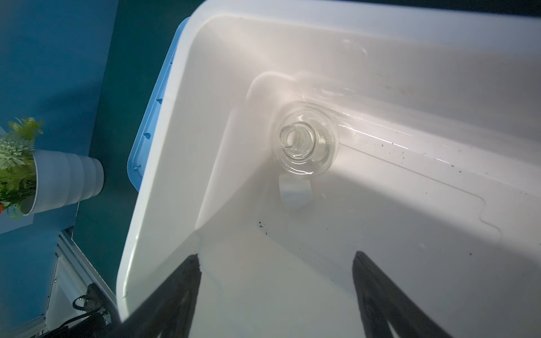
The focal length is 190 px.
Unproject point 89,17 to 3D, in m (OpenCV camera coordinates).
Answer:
(-0.441, -0.309, 0.453)

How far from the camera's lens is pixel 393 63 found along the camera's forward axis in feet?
0.29

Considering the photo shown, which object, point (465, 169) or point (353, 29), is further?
point (465, 169)

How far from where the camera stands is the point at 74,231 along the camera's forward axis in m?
0.55

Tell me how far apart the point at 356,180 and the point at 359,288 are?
0.16m

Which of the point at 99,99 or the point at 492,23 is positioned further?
the point at 99,99

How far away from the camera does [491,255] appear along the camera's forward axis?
0.18m

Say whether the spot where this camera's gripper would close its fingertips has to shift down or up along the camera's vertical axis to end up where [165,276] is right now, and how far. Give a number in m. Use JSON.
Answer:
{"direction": "down", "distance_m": 0.049}

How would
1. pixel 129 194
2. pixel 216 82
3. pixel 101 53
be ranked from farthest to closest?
pixel 101 53 → pixel 129 194 → pixel 216 82

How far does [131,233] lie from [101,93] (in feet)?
1.81

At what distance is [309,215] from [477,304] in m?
0.18

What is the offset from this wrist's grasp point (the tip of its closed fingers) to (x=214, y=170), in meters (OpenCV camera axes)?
(-0.052, -0.038, 0.079)

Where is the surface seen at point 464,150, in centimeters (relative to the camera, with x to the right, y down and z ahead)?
(19.6, -0.4, 19.3)

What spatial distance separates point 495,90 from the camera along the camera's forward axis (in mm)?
78

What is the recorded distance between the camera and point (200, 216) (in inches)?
7.06

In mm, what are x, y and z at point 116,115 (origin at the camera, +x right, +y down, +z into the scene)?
(-392, -93, 474)

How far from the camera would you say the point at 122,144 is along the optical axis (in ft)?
1.50

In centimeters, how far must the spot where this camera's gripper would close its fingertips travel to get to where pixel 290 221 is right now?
18.0

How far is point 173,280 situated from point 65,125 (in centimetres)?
65.3

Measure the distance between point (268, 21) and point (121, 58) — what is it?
0.55 metres

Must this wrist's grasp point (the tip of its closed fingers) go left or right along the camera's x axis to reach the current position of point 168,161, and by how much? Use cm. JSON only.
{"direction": "left", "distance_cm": 7.3}

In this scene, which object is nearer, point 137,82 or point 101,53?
point 137,82

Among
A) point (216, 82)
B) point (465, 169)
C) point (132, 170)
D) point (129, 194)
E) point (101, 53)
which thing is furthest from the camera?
point (101, 53)

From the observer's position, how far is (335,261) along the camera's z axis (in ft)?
0.79

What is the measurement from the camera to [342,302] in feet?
0.78

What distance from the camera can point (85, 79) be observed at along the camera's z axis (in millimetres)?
484

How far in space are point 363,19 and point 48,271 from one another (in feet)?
3.22
